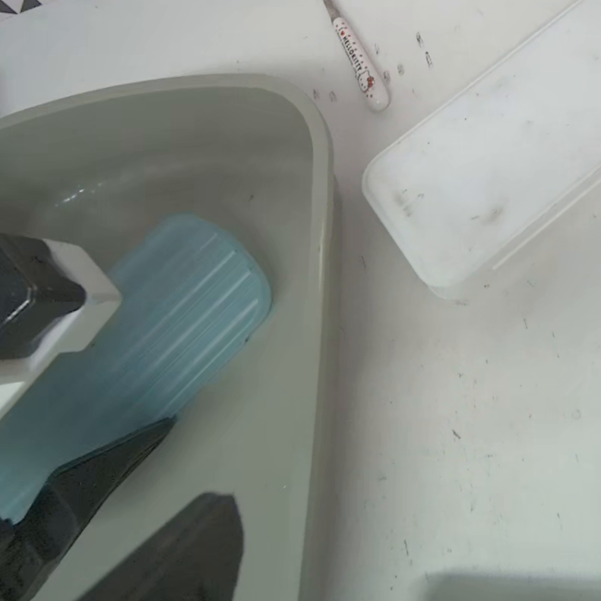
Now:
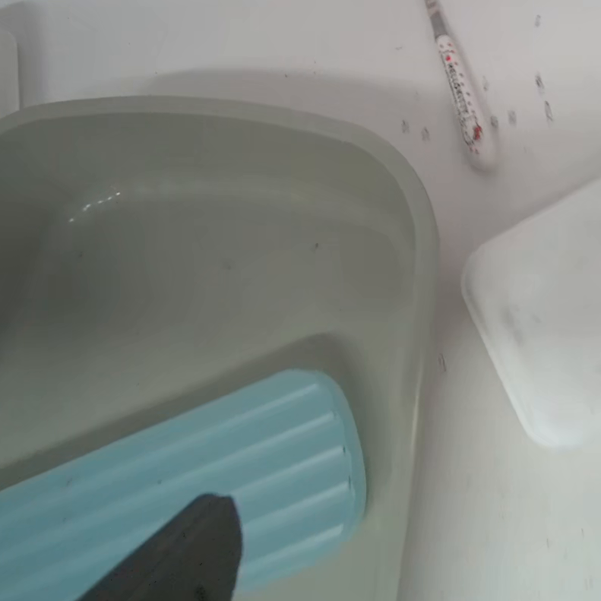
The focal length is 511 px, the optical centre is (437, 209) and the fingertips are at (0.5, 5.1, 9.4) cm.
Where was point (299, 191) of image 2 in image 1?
[231, 156]
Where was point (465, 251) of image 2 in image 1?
[363, 163]
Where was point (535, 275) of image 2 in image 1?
[417, 165]
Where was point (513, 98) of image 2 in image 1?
[399, 55]
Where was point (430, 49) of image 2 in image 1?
[329, 31]
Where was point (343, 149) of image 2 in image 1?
[253, 99]
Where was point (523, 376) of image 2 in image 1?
[414, 238]
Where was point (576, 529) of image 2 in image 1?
[480, 358]
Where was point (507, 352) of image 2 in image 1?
[401, 224]
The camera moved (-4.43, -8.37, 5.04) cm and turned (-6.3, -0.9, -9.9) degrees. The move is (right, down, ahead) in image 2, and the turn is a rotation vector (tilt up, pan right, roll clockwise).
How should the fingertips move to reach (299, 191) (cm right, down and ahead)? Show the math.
Match in image 1: (231, 156)
Lens distortion: small
With the camera's turn undone = (231, 156) rotated by (6.3, 0.9, 9.9) degrees = (253, 64)
Shift in y = 64 - 191 = -127 px
Pixels from centre = 64 - 209 = -145 px
Depth = (focal length × move down - pixels from centre × move ahead) / shift = (511 × (-8.37) - (-145) × 5.04) / (-127) = (-4277.07 - (-730.8)) / (-127) = -3546.27 / (-127) = 27.9 cm
Right of the camera = (x - centre x) × depth / focal length = (299 - 437) × 27.9 / 511 = -7.5 cm
Down from the camera = (y - centre y) × depth / focal length = (191 - 209) × 27.9 / 511 = -1.0 cm
Offset = (right, down, depth) - fingertips = (-7.5, -1.0, 27.9) - (0.5, 5.1, 9.4) = (-8.0, -6.1, 18.5) cm
Between the fingers? no
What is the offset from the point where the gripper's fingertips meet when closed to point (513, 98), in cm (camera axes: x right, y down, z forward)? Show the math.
Match in image 1: (399, 55)
Lens distortion: small
With the camera's turn undone = (399, 55) rotated by (6.3, 0.9, 9.9) degrees = (439, -12)
Shift in y = -12 - 98 = -110 px
Pixels from centre = -12 - 209 = -221 px
Depth = (focal length × move down - pixels from centre × move ahead) / shift = (511 × (-8.37) - (-221) × 5.04) / (-110) = (-4277.07 - (-1113.84)) / (-110) = -3163.23 / (-110) = 28.8 cm
Right of the camera ≈ 4.3 cm
Down from the camera ≈ -5.9 cm
Offset = (right, down, depth) - fingertips = (4.3, -5.9, 28.8) - (0.5, 5.1, 9.4) = (3.8, -11.0, 19.4) cm
Between the fingers? no
